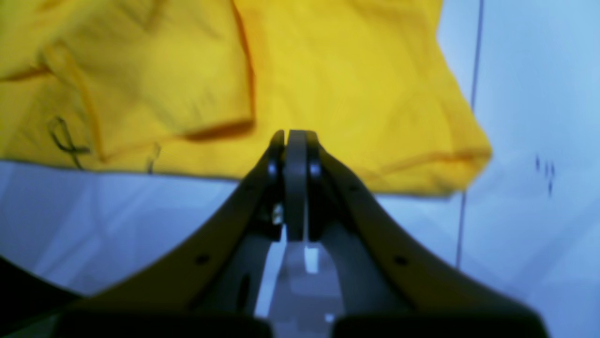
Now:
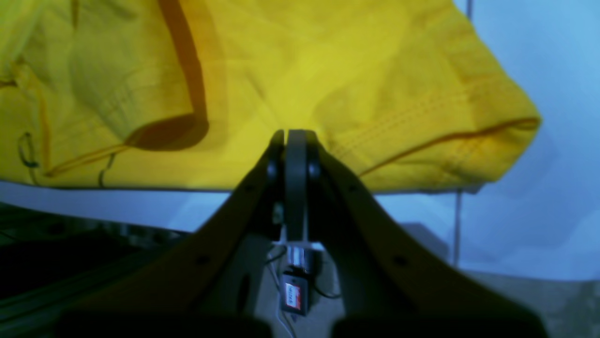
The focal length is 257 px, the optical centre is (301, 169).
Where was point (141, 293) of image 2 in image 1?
on the gripper
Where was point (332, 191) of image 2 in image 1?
on the gripper
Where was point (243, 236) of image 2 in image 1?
on the gripper
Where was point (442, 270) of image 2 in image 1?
on the gripper
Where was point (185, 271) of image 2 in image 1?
on the gripper
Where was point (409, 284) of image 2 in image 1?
on the gripper
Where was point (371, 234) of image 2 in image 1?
on the gripper
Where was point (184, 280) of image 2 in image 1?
on the gripper
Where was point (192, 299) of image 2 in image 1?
on the gripper
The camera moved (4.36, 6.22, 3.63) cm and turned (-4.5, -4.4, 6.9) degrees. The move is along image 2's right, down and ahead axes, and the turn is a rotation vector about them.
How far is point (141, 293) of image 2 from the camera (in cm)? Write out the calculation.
Same point in image 1: it moves with the camera, so can't triangulate
Estimated depth ≈ 4.8 cm
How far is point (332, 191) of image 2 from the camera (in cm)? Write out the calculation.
Same point in image 1: it moves with the camera, so can't triangulate
Estimated depth ≈ 8.5 cm
